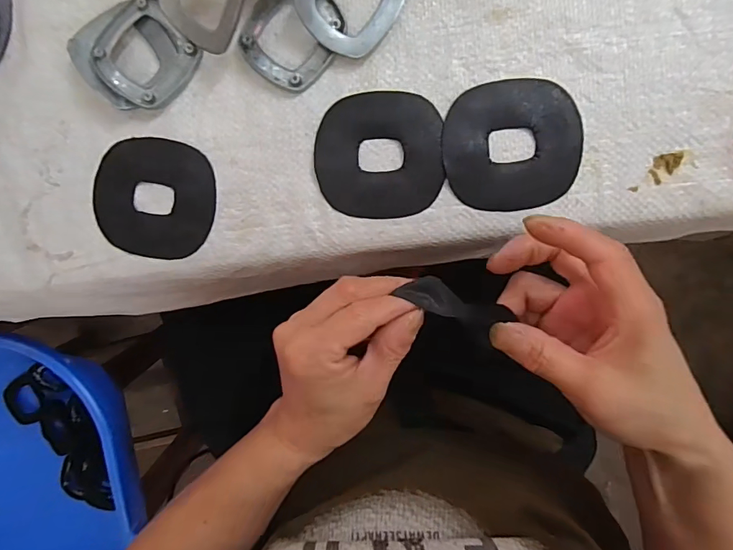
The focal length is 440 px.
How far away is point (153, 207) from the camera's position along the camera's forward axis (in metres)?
0.28

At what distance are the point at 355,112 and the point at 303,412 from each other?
0.603 ft

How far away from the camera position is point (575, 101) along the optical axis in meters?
0.28

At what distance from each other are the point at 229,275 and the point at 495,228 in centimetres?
17.9

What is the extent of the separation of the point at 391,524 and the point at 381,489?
0.064 feet

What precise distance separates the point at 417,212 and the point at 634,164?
131mm

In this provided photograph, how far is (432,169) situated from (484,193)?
0.04m

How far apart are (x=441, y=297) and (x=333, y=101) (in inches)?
5.53

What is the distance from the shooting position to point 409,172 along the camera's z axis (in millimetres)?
280

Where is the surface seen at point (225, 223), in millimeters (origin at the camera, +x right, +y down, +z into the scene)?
(-94, -34, 283)

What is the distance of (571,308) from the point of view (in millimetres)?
263

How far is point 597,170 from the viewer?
279mm

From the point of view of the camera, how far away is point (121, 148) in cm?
28.2

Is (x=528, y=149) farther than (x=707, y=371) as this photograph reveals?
No

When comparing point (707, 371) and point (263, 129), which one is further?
point (707, 371)

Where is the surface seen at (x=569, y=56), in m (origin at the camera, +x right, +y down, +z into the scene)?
(0.120, -0.130, 0.273)

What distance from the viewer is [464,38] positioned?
0.27 metres

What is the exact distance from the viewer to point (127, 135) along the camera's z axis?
0.28 metres

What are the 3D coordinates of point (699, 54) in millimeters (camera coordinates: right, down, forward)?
(192, -128, 272)

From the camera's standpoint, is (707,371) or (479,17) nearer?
(479,17)

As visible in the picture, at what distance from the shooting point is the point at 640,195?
0.28 m
